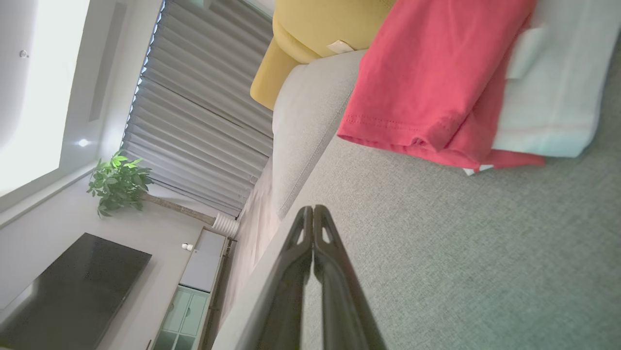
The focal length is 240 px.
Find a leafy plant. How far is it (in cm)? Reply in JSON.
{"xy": [119, 179], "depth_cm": 298.1}
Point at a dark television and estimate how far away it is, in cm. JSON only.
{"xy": [59, 316], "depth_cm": 180.8}
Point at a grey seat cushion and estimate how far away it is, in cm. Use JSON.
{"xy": [311, 132], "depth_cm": 67.5}
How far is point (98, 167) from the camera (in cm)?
299.1
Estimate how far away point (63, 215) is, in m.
2.613
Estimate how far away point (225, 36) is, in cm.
317.2
